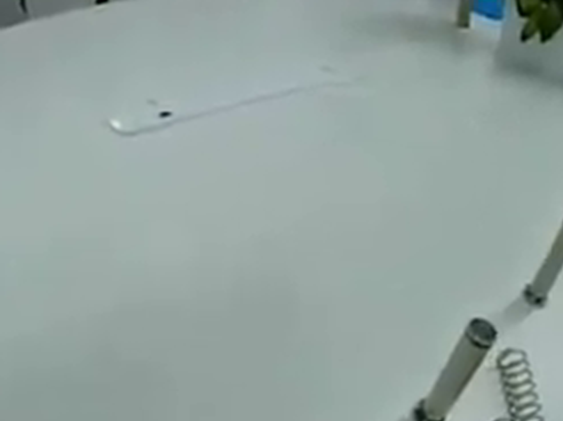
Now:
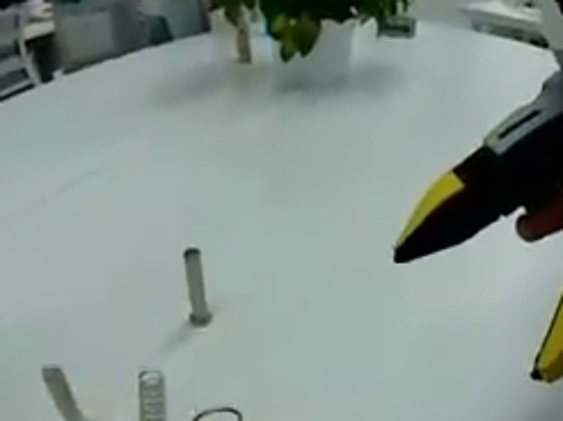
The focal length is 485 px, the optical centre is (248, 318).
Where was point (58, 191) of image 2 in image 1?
[300, 91]
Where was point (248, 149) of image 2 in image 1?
[506, 118]
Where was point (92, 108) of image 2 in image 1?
[304, 22]
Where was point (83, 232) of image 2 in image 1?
[353, 146]
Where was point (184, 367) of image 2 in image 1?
[529, 351]
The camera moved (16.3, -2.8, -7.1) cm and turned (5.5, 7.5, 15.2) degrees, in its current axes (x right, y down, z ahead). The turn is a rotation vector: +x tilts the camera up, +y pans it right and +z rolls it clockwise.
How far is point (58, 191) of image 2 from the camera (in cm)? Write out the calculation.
In image 1: (300, 91)
Lens distortion: too large to triangulate
Depth ≈ 52.8 cm
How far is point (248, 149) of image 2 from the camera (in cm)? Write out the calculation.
In image 1: (506, 118)
Lens distortion: too large to triangulate
Depth ≈ 57.2 cm
